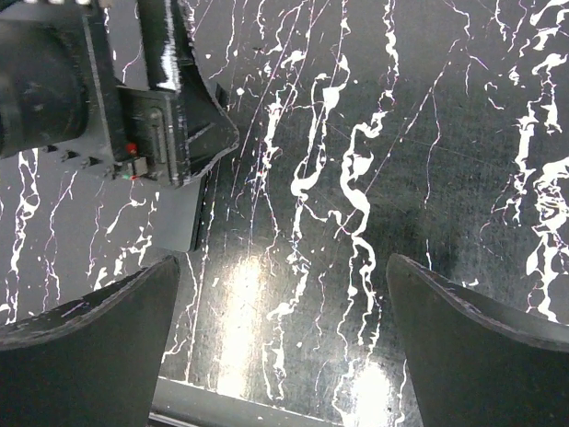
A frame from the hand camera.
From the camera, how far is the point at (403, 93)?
It's roughly 28.0 centimetres from the lens.

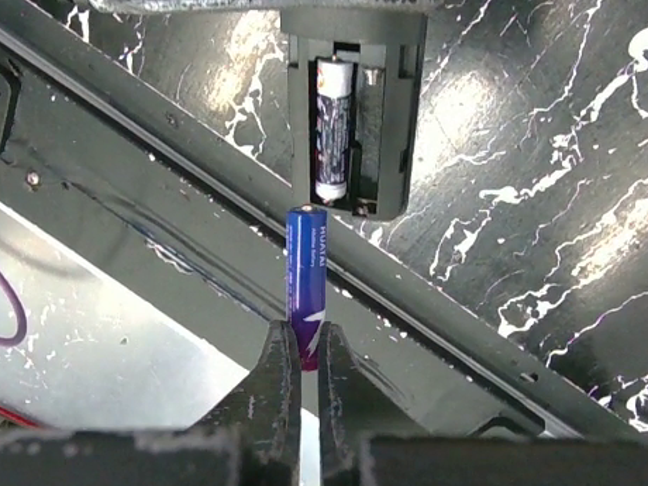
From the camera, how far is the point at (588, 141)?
It's roughly 29.5 centimetres from the lens.

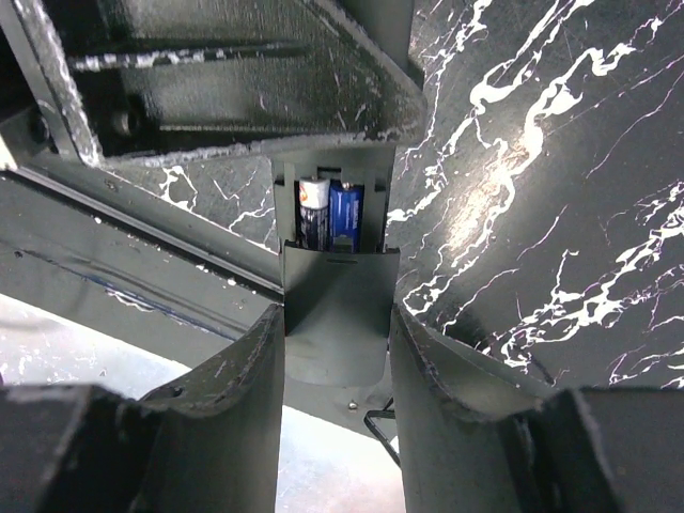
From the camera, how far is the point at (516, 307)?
It's roughly 35.7 centimetres from the lens.

